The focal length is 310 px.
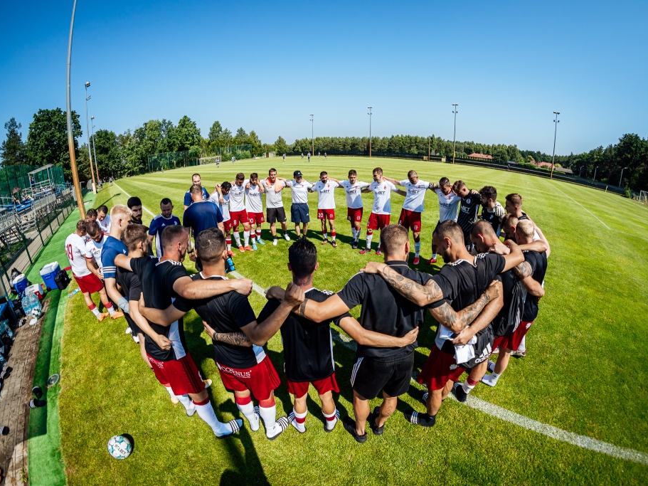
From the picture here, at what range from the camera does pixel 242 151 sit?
227 ft

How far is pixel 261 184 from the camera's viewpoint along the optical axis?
33.9 feet

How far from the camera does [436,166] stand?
44846 mm

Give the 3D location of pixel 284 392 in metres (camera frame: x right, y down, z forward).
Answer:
(-0.58, 2.26, 4.78)

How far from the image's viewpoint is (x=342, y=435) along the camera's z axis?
158 inches

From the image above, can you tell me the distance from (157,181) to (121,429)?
115 ft

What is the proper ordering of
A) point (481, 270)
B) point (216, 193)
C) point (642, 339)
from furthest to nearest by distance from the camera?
point (216, 193), point (642, 339), point (481, 270)

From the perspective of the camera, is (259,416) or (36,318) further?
(36,318)

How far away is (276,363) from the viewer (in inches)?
208

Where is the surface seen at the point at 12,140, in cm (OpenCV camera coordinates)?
(-6387, -2109, 6745)

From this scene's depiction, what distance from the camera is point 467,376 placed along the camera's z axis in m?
4.75

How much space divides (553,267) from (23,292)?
1463cm

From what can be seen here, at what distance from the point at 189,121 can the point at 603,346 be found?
3591 inches

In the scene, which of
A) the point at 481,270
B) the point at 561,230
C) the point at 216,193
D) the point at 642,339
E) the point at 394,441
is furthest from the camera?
the point at 561,230

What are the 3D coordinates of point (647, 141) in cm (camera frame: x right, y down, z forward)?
(5602, -1747, 5182)

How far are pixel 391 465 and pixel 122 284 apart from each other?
4.07m

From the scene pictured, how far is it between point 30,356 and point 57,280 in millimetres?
3297

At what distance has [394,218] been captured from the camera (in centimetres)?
1441

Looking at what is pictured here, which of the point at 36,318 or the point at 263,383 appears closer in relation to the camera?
the point at 263,383

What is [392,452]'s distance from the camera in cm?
378

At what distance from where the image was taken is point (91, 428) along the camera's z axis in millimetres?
4458

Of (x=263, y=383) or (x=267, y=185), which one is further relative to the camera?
(x=267, y=185)

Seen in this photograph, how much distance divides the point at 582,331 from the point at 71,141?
18336 mm
